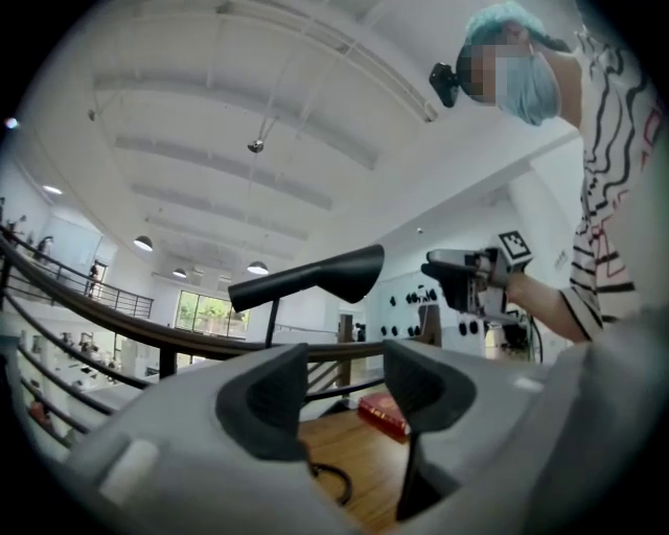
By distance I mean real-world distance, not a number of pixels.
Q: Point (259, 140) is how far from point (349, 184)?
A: 7.2 ft
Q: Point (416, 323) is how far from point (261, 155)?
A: 17.0 ft
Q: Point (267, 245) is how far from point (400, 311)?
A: 16.7 ft
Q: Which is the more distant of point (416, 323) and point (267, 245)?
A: point (267, 245)
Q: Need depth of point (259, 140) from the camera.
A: 5.2 ft
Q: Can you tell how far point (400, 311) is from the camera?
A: 13.5 ft
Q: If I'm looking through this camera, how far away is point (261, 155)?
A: 8.5 ft
